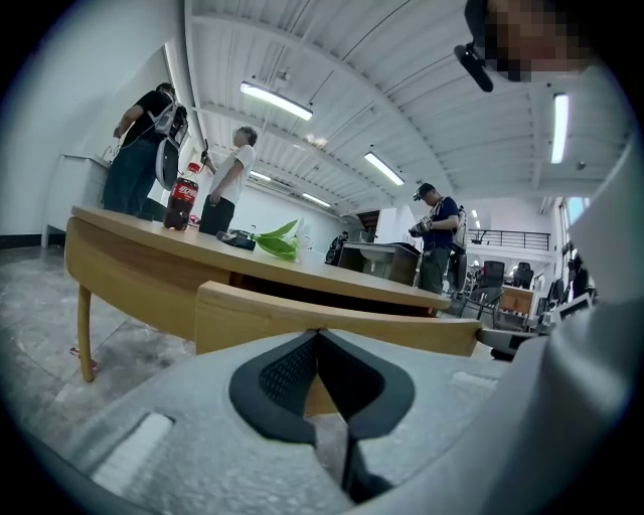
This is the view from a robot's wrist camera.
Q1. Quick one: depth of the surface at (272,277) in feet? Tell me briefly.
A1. Looks like 0.5 feet.

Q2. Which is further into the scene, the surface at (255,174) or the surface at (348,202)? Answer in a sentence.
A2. The surface at (348,202) is more distant.

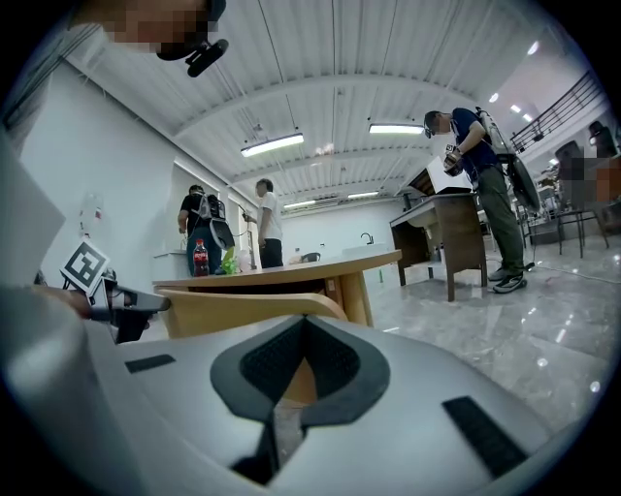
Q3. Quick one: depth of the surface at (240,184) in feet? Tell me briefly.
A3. Looks like 13.0 feet.

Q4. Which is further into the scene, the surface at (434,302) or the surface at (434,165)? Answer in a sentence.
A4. The surface at (434,165) is more distant.

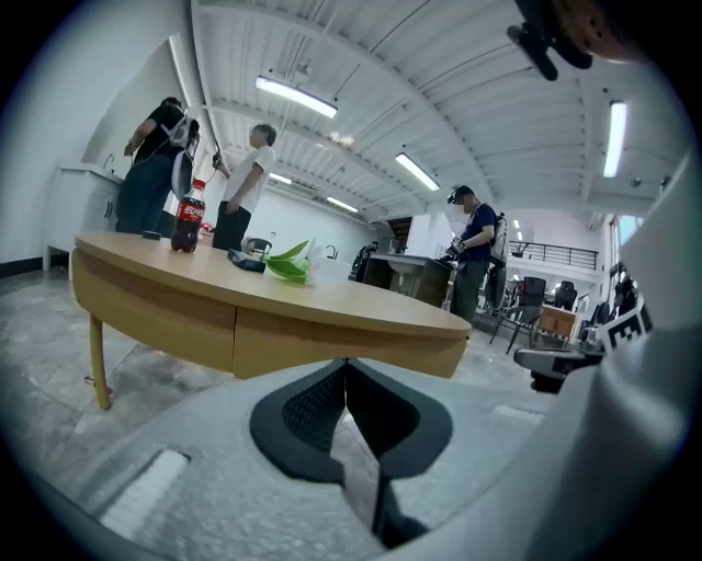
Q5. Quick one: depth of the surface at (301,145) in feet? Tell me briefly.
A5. Looks like 10.1 feet.

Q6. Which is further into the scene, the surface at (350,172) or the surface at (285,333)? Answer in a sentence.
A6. The surface at (350,172) is more distant.

